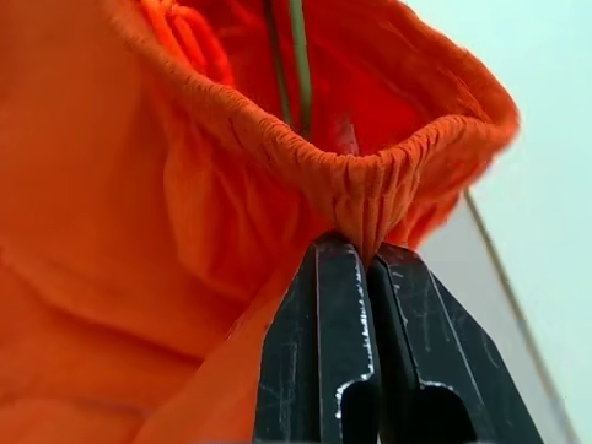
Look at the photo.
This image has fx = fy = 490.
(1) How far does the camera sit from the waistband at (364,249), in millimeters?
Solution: 84 mm
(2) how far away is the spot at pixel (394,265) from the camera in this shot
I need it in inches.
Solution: 3.0 in
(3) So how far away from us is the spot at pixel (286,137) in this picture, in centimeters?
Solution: 8.4 cm
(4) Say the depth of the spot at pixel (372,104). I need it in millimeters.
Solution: 136 mm
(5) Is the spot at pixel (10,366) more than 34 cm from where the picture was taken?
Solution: no
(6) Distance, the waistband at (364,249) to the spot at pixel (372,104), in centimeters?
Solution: 6.5 cm
